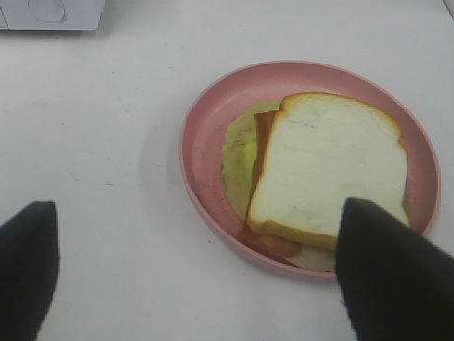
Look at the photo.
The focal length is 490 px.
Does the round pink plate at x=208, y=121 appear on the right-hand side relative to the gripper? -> yes
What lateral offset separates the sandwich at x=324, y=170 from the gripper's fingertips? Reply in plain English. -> Roughly 0.10 m right for the sandwich at x=324, y=170.
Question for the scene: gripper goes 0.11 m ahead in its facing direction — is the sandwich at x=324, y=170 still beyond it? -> yes
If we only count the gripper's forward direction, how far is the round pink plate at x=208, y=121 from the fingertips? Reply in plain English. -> About 0.30 m, forward only.
